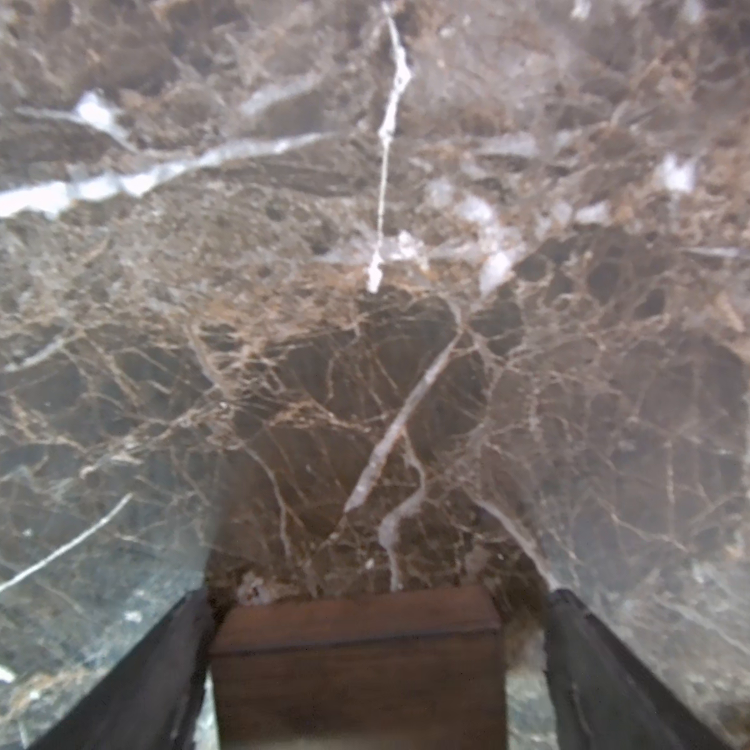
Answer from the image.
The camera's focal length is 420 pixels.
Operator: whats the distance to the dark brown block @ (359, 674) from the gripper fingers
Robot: 1.3 cm
